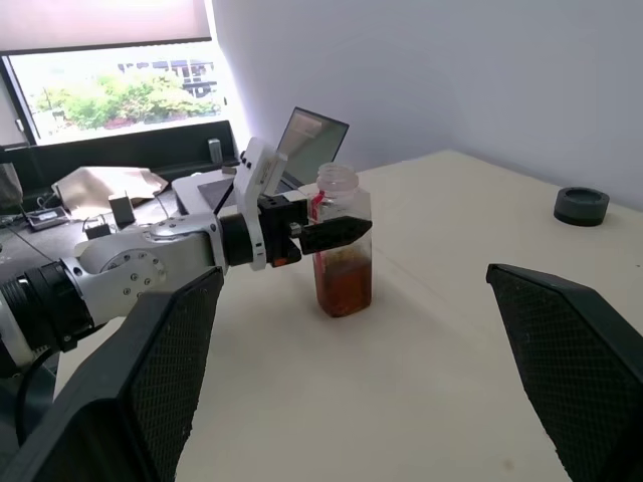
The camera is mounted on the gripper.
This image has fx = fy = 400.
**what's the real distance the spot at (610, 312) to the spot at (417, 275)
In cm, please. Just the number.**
41.1

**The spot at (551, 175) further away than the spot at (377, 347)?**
yes

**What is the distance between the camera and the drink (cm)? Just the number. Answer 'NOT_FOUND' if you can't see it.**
40.6

